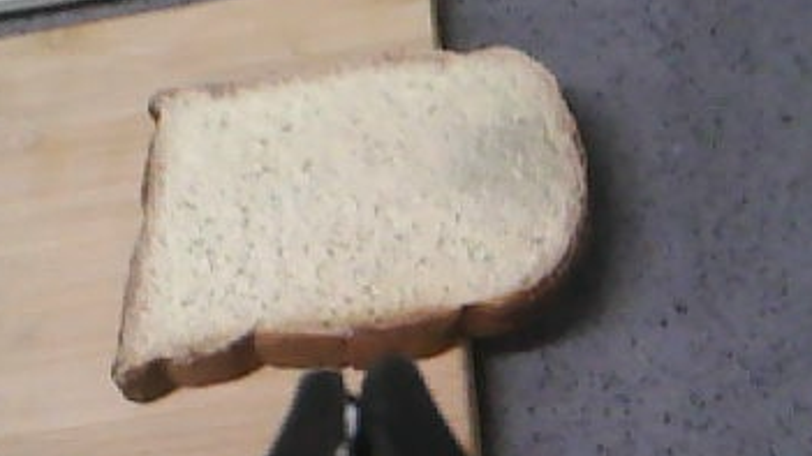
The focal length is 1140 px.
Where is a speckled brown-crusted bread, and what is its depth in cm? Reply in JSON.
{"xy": [348, 214], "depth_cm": 34.1}
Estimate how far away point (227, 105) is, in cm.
38.0
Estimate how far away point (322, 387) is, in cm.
10.7
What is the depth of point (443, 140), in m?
0.350
